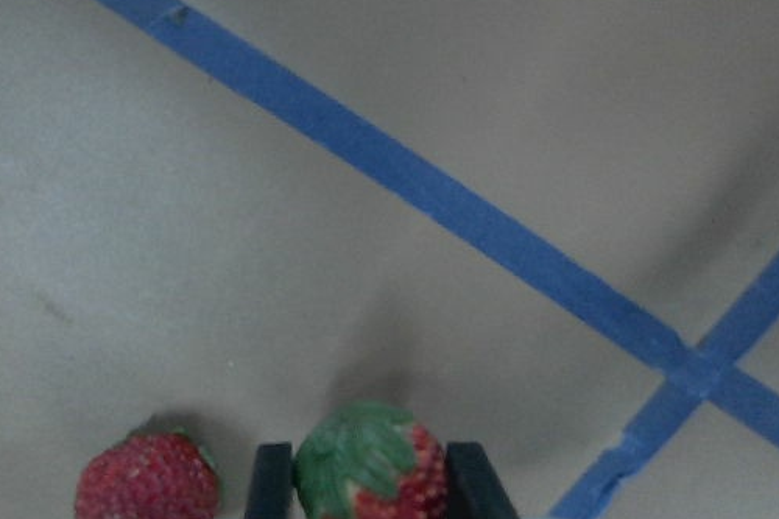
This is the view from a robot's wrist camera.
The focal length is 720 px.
Q1. gripper to the strawberry at pixel x=370, y=466 move?? left right up down fwd back
(Unit: centimeters)
A1. 0.2 cm to the left, 1.6 cm up and 2.4 cm back

